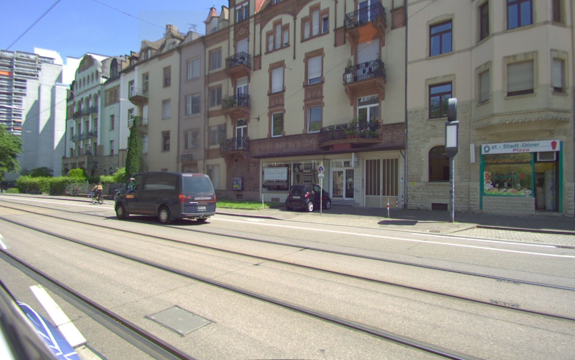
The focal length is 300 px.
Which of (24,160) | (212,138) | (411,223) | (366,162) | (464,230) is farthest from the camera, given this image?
(24,160)

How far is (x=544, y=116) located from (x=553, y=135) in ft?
3.95

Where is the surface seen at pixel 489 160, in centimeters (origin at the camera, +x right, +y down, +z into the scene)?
(1047, -92, 1517)

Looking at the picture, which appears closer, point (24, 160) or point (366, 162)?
point (366, 162)

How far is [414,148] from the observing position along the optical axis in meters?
17.4

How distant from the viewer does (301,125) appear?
874 inches

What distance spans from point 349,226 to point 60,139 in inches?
2508

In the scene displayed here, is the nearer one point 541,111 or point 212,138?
point 541,111

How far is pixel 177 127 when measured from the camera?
31444mm

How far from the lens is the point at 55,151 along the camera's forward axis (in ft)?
183

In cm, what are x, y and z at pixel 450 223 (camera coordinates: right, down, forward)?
(666, 170, 1187)

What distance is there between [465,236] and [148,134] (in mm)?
33791

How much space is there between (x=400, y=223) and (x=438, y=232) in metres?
2.11

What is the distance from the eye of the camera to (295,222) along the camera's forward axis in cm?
1150

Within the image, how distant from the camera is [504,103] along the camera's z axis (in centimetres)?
1404

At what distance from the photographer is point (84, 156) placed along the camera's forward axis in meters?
41.5

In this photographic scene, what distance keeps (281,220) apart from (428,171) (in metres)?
9.92

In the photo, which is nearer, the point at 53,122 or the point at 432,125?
the point at 432,125

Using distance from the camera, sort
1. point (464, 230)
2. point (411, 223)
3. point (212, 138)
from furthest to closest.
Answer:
point (212, 138)
point (411, 223)
point (464, 230)

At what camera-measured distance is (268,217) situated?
13.7 m

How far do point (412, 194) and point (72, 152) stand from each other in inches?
2029

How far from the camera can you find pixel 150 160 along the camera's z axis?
34.6 metres

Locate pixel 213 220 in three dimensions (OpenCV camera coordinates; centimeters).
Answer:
(-257, 151, 1106)
